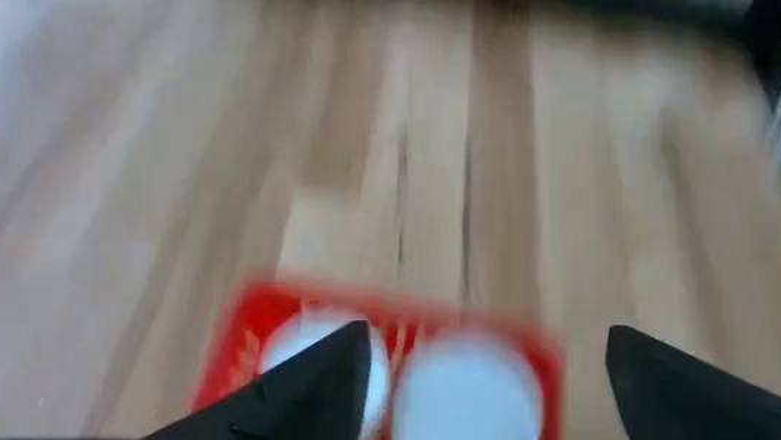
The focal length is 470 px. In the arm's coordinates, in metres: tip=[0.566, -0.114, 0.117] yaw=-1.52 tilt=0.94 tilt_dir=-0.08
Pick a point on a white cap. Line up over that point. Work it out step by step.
White cap: pixel (467, 423)
Spot straight below the gripper: (471, 391)
Gap right in the picture ≈ -0.001 m
Gap up in the picture ≈ -0.009 m
Picture right, in the arm's axes = (cos(yaw), sin(yaw)) = (cos(-1.52), sin(-1.52)) = (0.051, -0.999)
Picture up, in the arm's axes = (-sin(yaw), cos(yaw)) = (0.999, 0.051)
Move = gap right × picture right + gap up × picture up = -0.001 × (0.051, -0.999) + (-0.009) × (0.999, 0.051) = (-0.009, 0.001) m
New position = tip + move = (0.566, -0.114) + (-0.009, 0.001) = (0.557, -0.113) m
Length of the move = √((-0.009)² + 0.001²) = 0.009 m
Lined up to begin with (within 0.02 m)? 0.009 < 0.02, so yes
